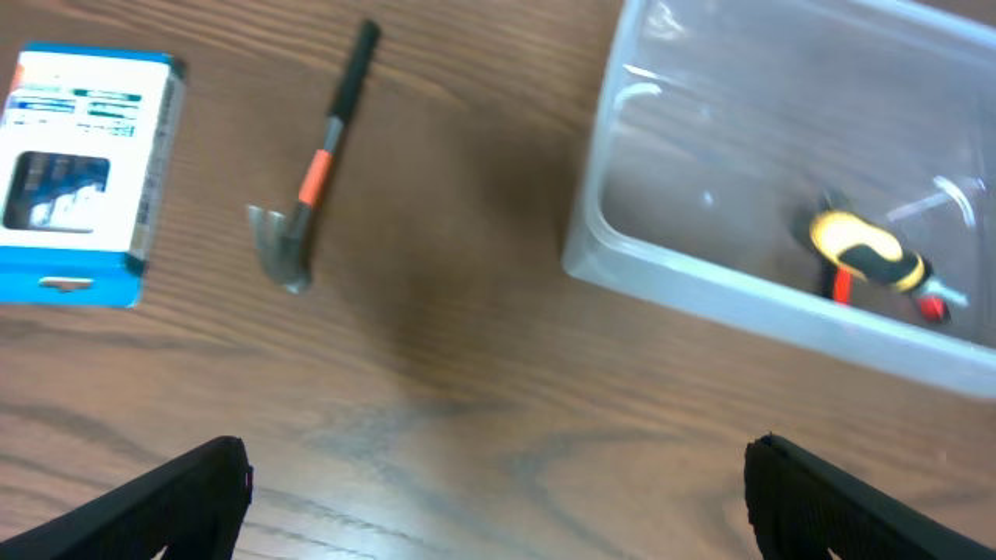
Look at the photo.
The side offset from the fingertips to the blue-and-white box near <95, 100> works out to 0.229 metres to the left.
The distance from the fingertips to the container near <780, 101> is 0.378 metres.
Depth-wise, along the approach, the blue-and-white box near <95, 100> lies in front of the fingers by 0.228 metres.
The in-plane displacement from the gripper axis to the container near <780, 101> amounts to 0.205 metres to the right and 0.028 metres up.
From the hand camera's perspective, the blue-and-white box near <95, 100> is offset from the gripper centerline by 0.039 metres up.
